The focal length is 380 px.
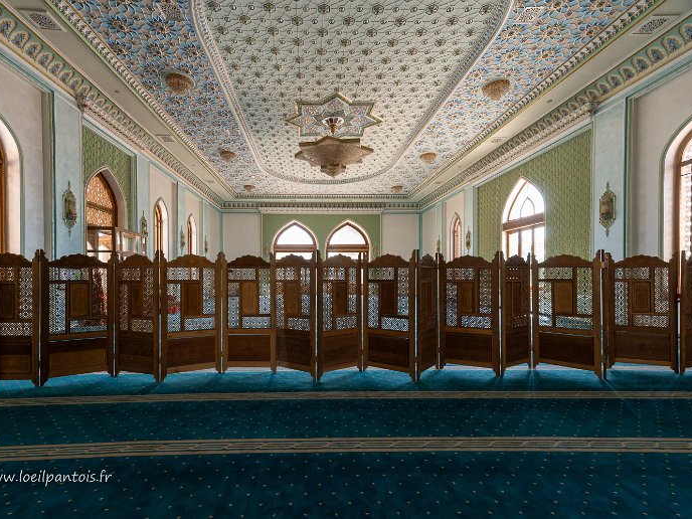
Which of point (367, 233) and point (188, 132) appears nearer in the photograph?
point (188, 132)

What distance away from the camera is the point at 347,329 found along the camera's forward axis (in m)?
3.97

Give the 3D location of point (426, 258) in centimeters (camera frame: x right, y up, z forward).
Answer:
(85, 1, 403)

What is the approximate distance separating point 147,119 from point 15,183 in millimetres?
2716

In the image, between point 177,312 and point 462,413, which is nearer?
point 462,413

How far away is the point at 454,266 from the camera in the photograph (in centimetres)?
405

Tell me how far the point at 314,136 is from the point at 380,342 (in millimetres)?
5370

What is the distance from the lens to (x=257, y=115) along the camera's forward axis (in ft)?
22.7

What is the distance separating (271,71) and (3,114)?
10.9ft

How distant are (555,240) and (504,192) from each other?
6.87ft

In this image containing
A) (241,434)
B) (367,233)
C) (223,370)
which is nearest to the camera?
(241,434)

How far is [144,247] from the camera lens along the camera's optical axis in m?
7.47

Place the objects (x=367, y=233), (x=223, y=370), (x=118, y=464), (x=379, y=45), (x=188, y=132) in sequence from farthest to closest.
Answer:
1. (x=367, y=233)
2. (x=188, y=132)
3. (x=379, y=45)
4. (x=223, y=370)
5. (x=118, y=464)

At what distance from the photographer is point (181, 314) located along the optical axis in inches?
145

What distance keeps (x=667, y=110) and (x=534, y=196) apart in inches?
125

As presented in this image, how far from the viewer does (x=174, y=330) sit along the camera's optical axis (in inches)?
151

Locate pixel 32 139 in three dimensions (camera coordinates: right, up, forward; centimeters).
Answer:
(-405, 155, 467)

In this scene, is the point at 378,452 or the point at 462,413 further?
the point at 462,413

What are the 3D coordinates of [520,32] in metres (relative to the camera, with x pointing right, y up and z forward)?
(2.12, 2.77, 4.70)

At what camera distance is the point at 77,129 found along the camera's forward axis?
540 centimetres

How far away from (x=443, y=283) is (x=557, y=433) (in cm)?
176

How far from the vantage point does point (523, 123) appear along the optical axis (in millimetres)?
7247

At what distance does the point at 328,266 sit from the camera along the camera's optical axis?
3.90 m
